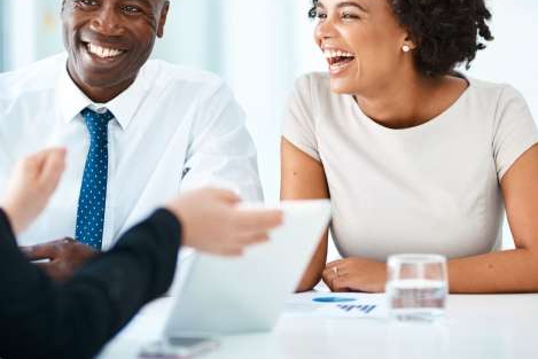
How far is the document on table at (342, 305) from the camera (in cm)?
281.7
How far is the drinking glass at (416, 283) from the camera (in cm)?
269.6
